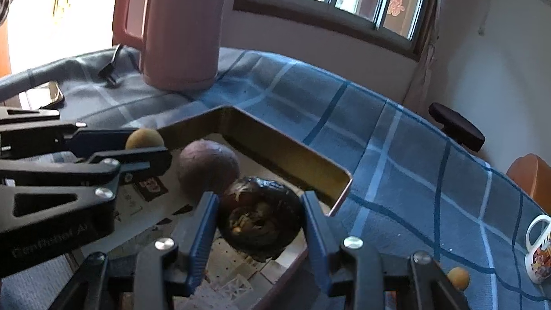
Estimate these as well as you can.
Tell me if the dark purple-brown fruit at (260, 214) is up or down from the pink kettle in this photo.
Answer:
down
If the gripper picked up the dark purple-brown fruit at (260, 214), would it bring it closer to the camera or farther from the camera to place it at the pink kettle?
Answer:
farther
Does the dark purple-brown fruit at (260, 214) span more than 7.9 cm in width? True or false?
Answer:
False
